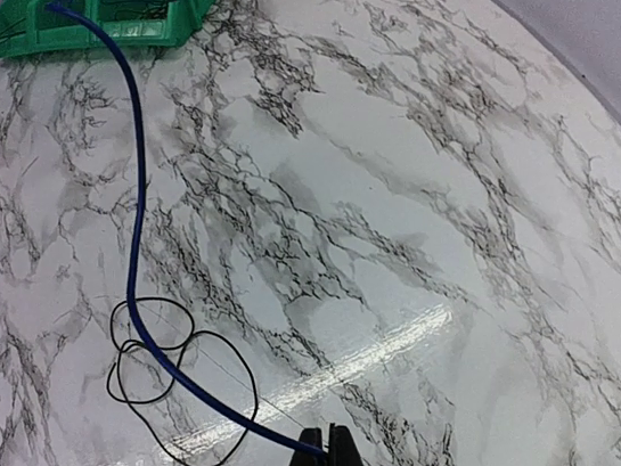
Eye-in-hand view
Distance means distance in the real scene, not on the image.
point column 557, row 318 ↔ point column 566, row 148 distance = 0.17 meters.
d(point column 507, row 132, point column 578, row 443) = 0.27 meters.
nearer of point column 84, row 70 and point column 507, row 132 = Point column 507, row 132.
lens-to-point column 578, row 443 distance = 0.21 meters.
range to point column 386, row 92 = 0.35 meters.
range to point column 382, row 218 = 0.29 meters.
3D dist point column 386, row 92 to point column 84, row 70 = 0.36 meters.
